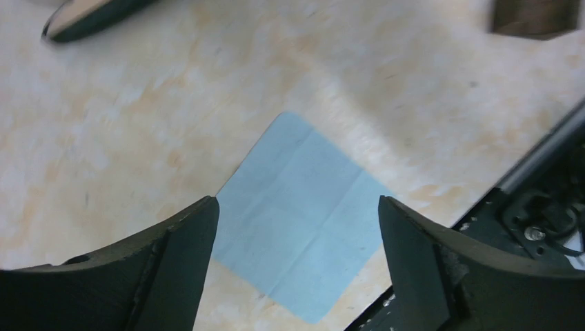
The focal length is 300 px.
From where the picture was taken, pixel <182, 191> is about 23.8 centimeters away.
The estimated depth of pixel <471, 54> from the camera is 26.2 centimeters.
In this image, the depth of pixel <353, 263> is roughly 26.2 centimeters.
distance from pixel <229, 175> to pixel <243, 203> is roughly 2.6 centimeters
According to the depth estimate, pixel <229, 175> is 24.2 centimeters from the camera.
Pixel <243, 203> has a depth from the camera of 24.5 centimeters.
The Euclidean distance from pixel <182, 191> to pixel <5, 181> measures 12.7 centimeters.
